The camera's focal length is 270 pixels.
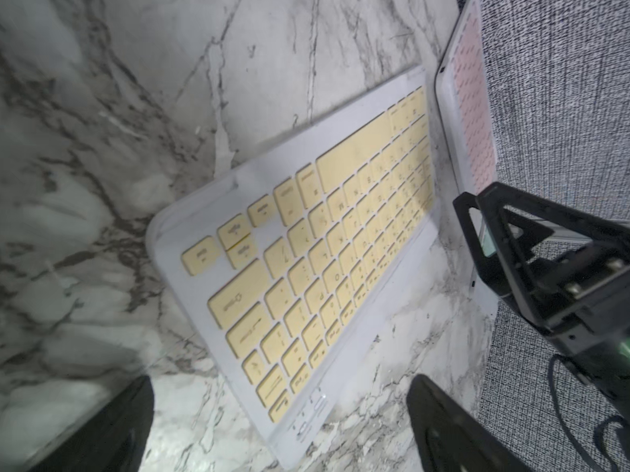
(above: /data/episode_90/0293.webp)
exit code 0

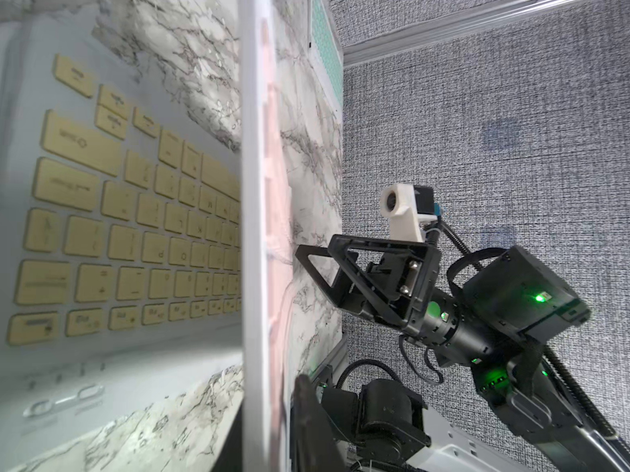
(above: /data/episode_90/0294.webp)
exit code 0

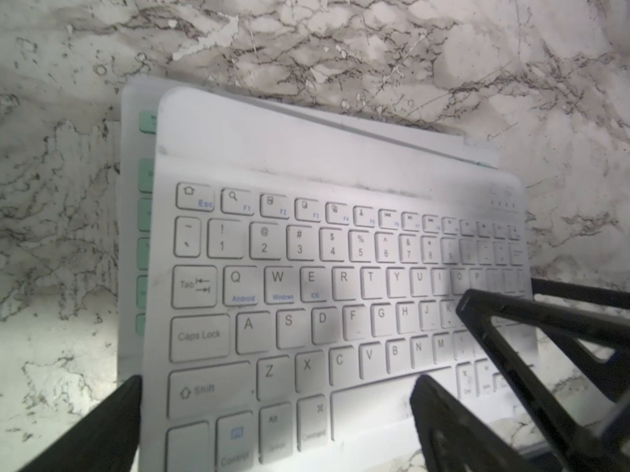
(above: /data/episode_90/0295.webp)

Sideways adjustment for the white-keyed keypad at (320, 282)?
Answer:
The lateral offset of the white-keyed keypad at (320, 282) from the gripper fingertips is 1.8 centimeters right.
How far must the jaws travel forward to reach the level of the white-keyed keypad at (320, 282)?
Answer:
Projected onto the approach axis, the distance from the fingertips to the white-keyed keypad at (320, 282) comes to 2.7 centimeters.
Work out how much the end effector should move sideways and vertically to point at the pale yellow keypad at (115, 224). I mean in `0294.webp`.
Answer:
You point straight at the pale yellow keypad at (115, 224) after moving 8.0 centimeters left and 3.2 centimeters up.
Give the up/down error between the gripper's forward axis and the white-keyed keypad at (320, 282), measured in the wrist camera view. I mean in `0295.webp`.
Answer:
According to the wrist camera, the white-keyed keypad at (320, 282) sits relative to the claw's center line at 2.3 centimeters up.
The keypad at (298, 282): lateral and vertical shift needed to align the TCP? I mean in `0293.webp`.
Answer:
To center the keypad at (298, 282) on the tool axis, the gripper moves 1.2 centimeters right and 0.4 centimeters up.
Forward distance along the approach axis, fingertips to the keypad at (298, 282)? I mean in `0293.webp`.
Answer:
Along the tool axis, the keypad at (298, 282) sits beyond the tool tip by 5.4 centimeters.
